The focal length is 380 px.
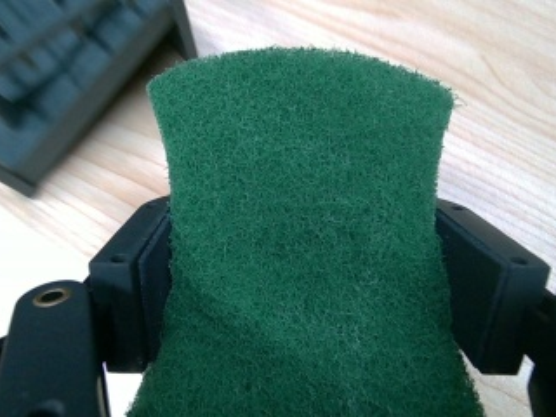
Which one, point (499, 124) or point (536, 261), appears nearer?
point (536, 261)

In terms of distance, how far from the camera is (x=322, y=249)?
0.07 metres

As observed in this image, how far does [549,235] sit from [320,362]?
132 mm

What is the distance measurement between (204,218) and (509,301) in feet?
0.19

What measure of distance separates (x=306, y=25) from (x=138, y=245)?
0.507 feet

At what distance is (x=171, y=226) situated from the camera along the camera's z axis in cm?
8.1

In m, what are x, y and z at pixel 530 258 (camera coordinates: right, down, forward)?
(0.046, 0.009, 0.069)

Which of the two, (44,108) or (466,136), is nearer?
(44,108)

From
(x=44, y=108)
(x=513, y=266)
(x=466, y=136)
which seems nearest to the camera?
(x=513, y=266)

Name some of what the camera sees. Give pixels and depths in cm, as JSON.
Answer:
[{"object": "basket", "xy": [32, 86], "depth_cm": 14.3}, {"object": "sponge", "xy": [310, 242], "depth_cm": 7.3}]

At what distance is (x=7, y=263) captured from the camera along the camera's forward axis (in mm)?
148

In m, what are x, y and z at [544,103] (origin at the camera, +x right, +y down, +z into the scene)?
(0.118, -0.047, 0.170)

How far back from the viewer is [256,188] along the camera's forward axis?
0.07 m

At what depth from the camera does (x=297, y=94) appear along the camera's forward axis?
7.7 centimetres

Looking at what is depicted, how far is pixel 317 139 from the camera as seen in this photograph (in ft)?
0.25

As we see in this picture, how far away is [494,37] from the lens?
181 mm

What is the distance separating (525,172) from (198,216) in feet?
0.48

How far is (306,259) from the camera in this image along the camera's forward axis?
0.07 m
